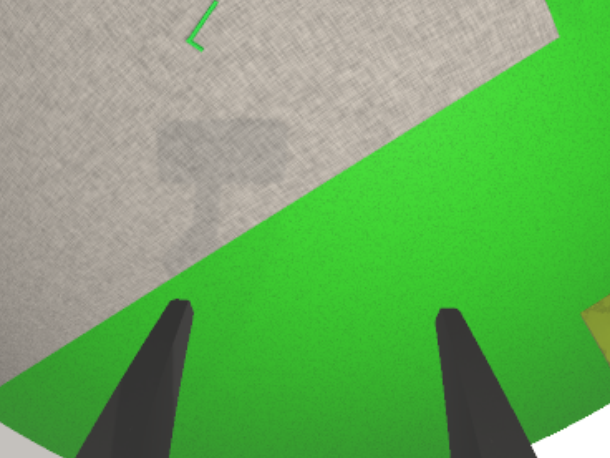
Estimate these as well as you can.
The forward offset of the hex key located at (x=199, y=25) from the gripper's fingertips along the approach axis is 11.5 inches.
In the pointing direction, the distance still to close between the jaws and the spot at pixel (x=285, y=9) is 11.9 inches.
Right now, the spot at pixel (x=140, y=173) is 14.7 inches from the gripper tips.
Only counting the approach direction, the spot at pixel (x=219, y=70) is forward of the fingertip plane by 11.5 inches.
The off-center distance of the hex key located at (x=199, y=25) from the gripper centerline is 4.4 inches to the left.
